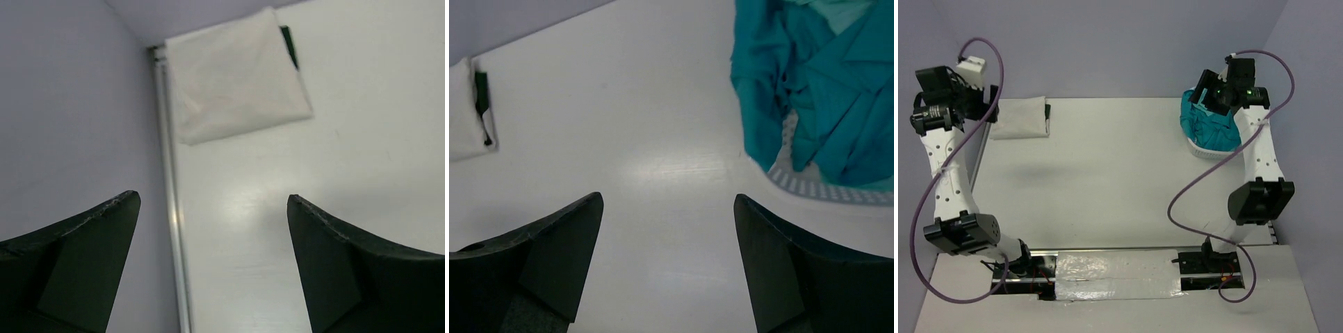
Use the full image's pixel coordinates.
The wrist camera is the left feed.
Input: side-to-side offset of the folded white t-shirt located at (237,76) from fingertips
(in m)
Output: Looks like 0.028 m to the right.
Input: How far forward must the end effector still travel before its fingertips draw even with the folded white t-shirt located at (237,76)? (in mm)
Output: 353 mm ahead.
